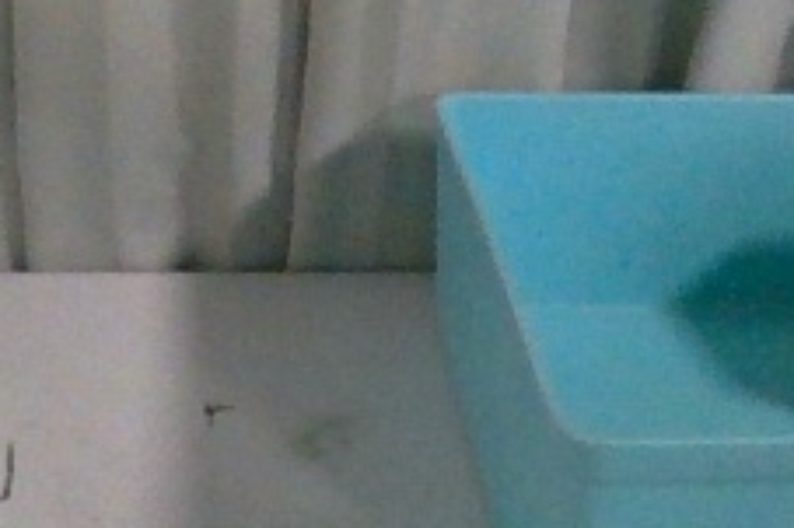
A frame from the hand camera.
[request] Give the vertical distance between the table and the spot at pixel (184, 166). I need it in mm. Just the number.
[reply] 51
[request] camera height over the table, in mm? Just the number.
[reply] 332
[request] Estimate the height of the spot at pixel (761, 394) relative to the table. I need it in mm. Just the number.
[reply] 0
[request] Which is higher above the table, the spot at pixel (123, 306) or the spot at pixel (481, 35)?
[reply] spot at pixel (481, 35)
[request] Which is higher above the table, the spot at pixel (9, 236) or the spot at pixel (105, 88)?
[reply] spot at pixel (105, 88)
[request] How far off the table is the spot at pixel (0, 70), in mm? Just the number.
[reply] 99
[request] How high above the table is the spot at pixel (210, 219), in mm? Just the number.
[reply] 24
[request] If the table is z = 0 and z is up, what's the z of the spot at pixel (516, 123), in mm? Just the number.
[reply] 88
